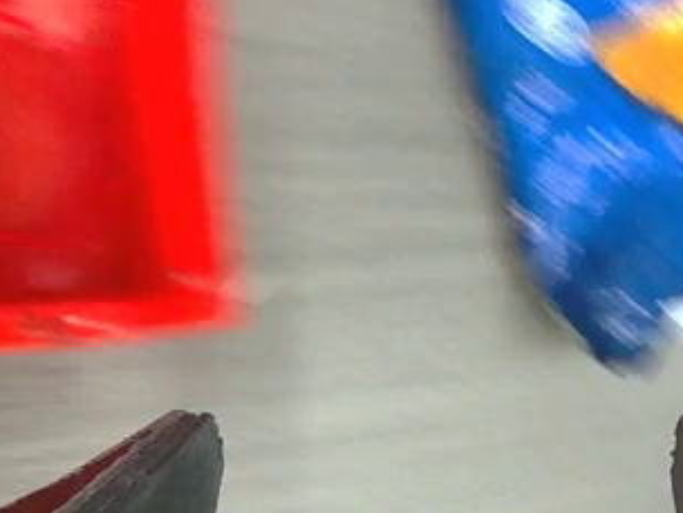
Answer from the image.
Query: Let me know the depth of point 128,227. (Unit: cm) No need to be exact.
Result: Around 30 cm
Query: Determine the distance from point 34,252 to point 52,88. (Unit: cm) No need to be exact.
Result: Around 5 cm
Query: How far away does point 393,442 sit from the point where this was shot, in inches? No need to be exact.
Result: Around 13 in
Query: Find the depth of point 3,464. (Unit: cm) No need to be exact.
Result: Around 28 cm
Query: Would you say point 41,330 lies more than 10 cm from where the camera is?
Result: Yes
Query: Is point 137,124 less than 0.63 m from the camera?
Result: Yes
